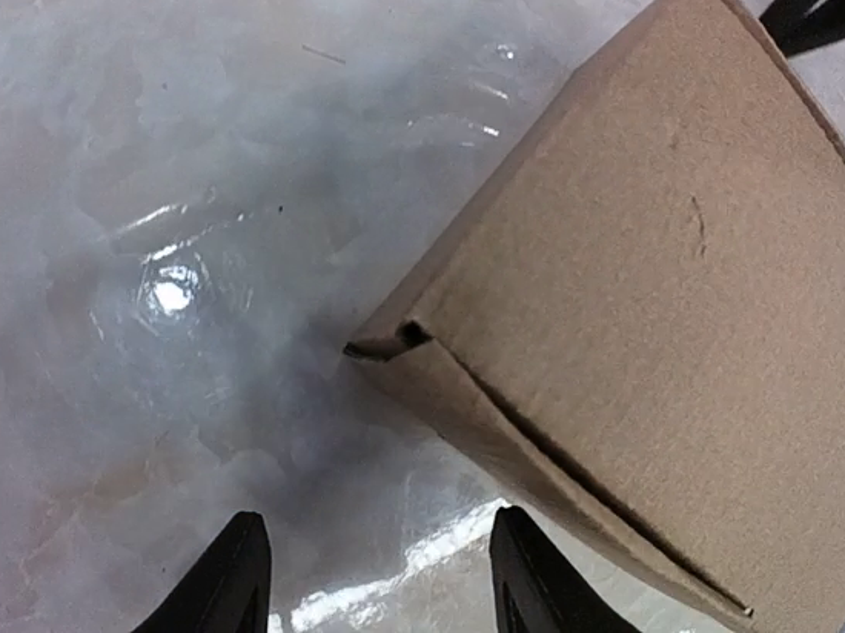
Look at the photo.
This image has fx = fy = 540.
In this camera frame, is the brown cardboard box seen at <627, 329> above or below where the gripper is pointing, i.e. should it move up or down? up
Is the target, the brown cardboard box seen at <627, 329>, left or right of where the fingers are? right
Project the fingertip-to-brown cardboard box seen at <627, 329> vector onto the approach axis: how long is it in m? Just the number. 0.006
